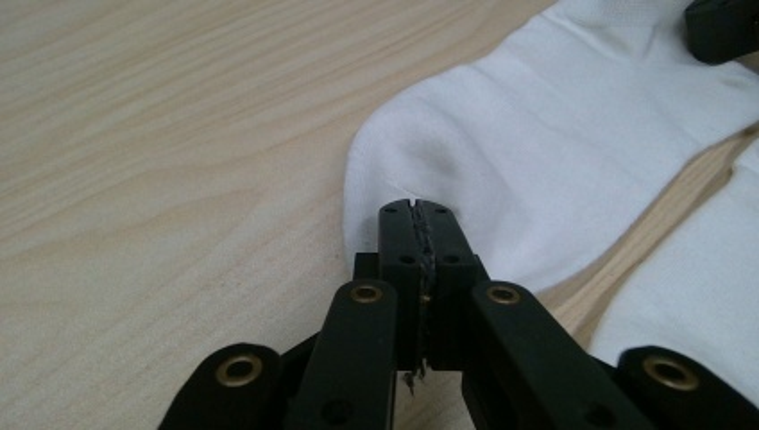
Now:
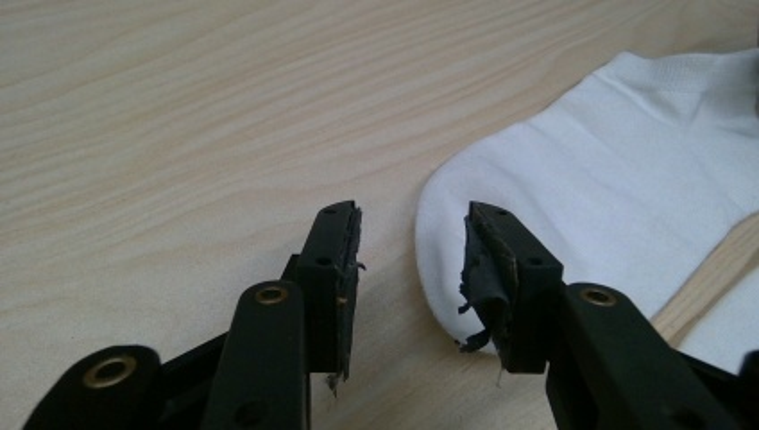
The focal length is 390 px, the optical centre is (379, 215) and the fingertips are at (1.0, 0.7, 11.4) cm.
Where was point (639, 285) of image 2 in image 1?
[587, 227]
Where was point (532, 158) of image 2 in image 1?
[475, 103]
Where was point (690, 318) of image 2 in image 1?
[633, 261]
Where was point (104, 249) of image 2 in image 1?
out of view
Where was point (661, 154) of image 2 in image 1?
[611, 92]
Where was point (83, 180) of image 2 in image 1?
out of view
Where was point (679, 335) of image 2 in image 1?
[621, 279]
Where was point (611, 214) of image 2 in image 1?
[559, 157]
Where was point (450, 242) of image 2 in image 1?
[381, 197]
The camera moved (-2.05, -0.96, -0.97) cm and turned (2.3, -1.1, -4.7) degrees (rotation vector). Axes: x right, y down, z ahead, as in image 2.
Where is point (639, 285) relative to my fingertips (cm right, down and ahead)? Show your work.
Same point in image 1: (587, 227)
Lens distortion: small
With the camera's turn undone = (587, 227) rotated by (-2.3, 1.1, 4.7) degrees = (595, 260)
Disparity in x = 595 - 639 = -44 px
Pixels from centre = 595 - 379 = 216 px
Depth = (focal length * move right - pixels from centre * move ahead) / disparity = (390 * (-2.05) - 216 * (-0.97)) / (-44) = (-799.5 - (-209.52)) / (-44) = -589.98 / (-44) = 13.4 cm
Right of the camera = (x - centre x) * depth / focal length = (639 - 379) * 13.4 / 390 = 8.9 cm
Down from the camera = (y - centre y) * depth / focal length = (285 - 215) * 13.4 / 390 = 2.4 cm
From the fingertips = (right, down, depth) - fingertips = (8.9, 2.4, 13.4) - (1.0, 0.7, 11.4) = (7.9, 1.7, 2.0) cm
Would the fingertips close on that exact spot? no
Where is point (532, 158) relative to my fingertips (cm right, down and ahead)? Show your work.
Same point in image 1: (475, 103)
Lens distortion: small
With the camera's turn undone = (475, 103) rotated by (-2.3, 1.1, 4.7) degrees = (490, 128)
Disparity in x = 490 - 532 = -42 px
Pixels from centre = 490 - 379 = 111 px
Depth = (focal length * move right - pixels from centre * move ahead) / disparity = (390 * (-2.05) - 111 * (-0.97)) / (-42) = (-799.5 - (-107.67)) / (-42) = -691.83 / (-42) = 16.5 cm
Right of the camera = (x - centre x) * depth / focal length = (532 - 379) * 16.5 / 390 = 6.5 cm
Down from the camera = (y - centre y) * depth / focal length = (158 - 215) * 16.5 / 390 = -2.4 cm
From the fingertips = (right, down, depth) - fingertips = (6.5, -2.4, 16.5) - (1.0, 0.7, 11.4) = (5.5, -3.1, 5.1) cm
Would the fingertips close on that exact spot? no
